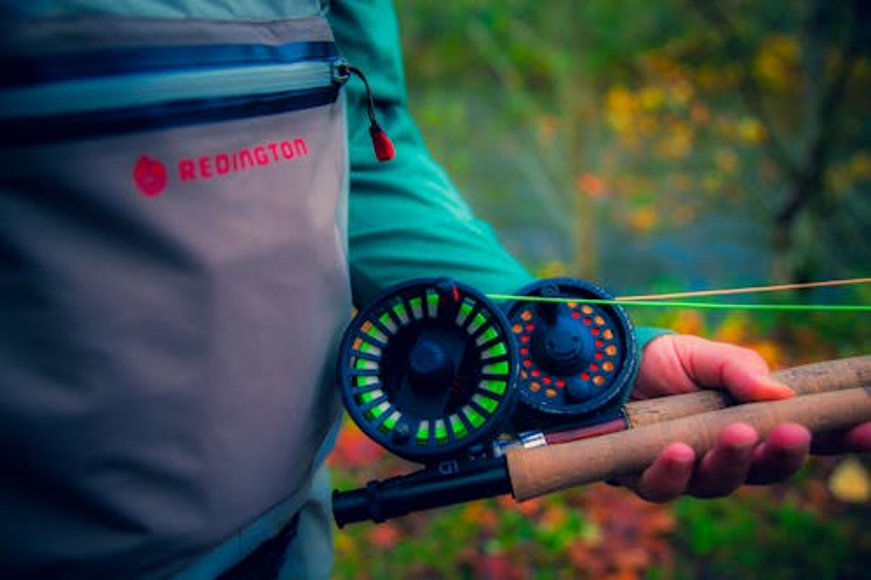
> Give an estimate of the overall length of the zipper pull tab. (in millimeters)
58 mm
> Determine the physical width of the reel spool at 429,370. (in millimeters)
94 mm
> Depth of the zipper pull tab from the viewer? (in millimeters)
522 mm
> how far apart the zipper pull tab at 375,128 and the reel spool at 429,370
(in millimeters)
135 mm
